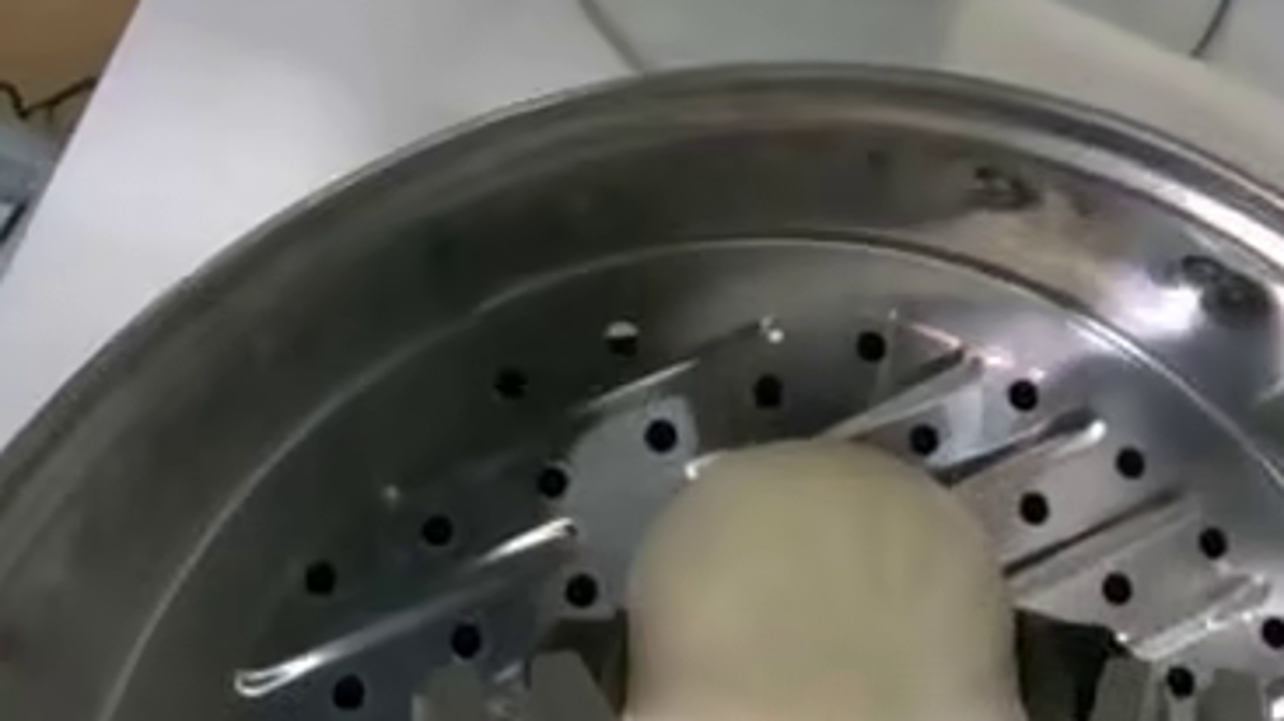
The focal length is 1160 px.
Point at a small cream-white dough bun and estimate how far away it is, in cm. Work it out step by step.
Position in the image: (820, 607)
Edges: (628, 593), (1005, 593)
Apparent size = 1005 - 628 = 377 px
True size ≈ 7.6 cm
Depth = focal length * true size / apparent size = 1160 * 7.6 / 377 = 23.4 cm
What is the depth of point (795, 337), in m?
0.247
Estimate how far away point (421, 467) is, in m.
0.236
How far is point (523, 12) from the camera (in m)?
0.422
